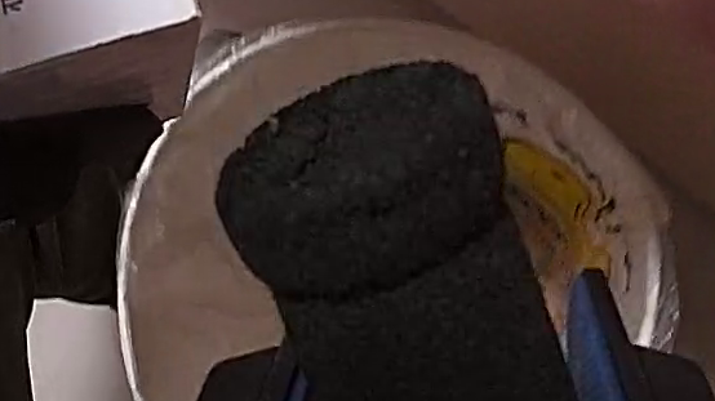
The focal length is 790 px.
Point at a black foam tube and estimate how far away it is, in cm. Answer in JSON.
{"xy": [364, 205], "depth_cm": 7.6}
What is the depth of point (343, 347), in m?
0.079
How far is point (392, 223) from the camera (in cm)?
7.5
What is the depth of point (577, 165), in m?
0.399
